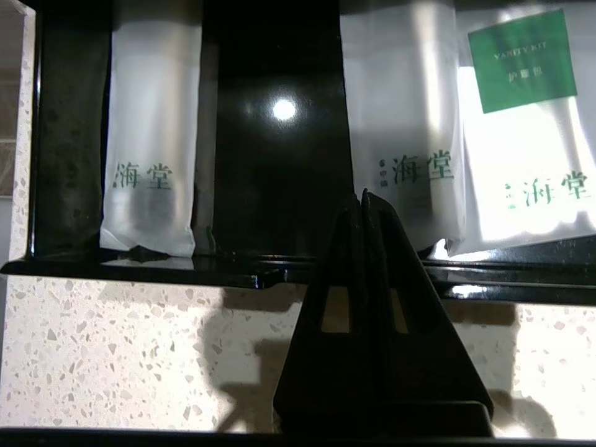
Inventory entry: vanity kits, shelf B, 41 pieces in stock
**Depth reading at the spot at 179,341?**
0.175 m, roughly.

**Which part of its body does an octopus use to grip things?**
An octopus grips things with the suckers on its arms.

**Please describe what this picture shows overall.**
A glossy black tray holding frosted plastic packets with green Chinese lettering sits on a pale speckled surface. A black two-fingered gripper reaches in from the bottom of the view. A bright light reflects off the empty middle part of the tray.

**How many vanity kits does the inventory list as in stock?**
The inventory lists 41 pieces in stock.

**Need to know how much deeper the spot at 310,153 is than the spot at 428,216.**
About 0.033 m further away.

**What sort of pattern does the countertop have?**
Speckled, with small stone-like flecks

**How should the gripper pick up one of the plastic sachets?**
Pinch it gently by an edge

